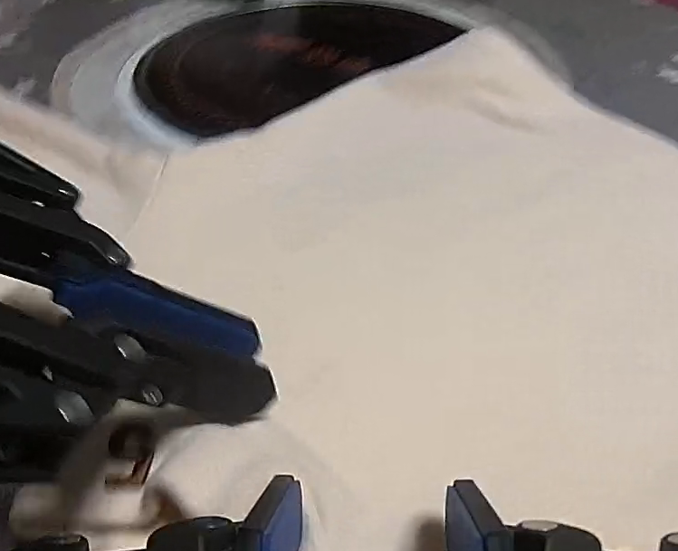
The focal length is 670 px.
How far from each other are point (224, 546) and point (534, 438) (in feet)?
0.385

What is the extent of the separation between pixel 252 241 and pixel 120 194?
0.069 meters

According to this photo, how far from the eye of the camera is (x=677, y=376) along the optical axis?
20.2 centimetres

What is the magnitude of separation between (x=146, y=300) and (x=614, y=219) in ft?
0.640

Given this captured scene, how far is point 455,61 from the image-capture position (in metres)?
0.361

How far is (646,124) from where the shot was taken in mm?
352

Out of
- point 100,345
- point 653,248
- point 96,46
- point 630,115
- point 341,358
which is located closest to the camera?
point 100,345

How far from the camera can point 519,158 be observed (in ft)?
0.974

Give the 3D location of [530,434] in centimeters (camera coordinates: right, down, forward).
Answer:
(5.6, 4.6, 18.6)

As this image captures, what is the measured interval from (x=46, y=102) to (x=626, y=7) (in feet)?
1.536

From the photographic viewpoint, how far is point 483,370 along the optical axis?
0.204m

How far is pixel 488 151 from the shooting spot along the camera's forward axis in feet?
0.991

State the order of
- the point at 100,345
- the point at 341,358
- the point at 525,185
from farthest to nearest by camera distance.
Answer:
the point at 525,185
the point at 341,358
the point at 100,345

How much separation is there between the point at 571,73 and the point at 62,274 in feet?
1.139

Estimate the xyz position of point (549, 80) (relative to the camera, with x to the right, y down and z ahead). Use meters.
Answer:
(0.117, -0.111, 0.354)

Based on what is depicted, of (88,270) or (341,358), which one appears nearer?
(88,270)

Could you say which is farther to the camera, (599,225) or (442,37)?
(442,37)

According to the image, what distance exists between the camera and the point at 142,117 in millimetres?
348

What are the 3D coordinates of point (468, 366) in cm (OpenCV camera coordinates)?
(4.0, 2.8, 20.5)

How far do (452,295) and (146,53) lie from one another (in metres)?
0.291

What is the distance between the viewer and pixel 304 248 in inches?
9.70

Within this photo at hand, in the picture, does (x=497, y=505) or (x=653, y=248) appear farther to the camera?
(x=653, y=248)

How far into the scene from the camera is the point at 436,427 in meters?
0.188
